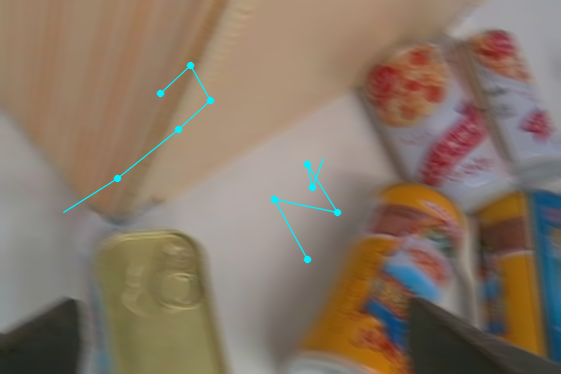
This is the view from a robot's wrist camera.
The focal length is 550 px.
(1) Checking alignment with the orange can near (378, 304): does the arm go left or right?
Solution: right
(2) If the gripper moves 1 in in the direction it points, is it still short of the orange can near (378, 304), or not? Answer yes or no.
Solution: yes
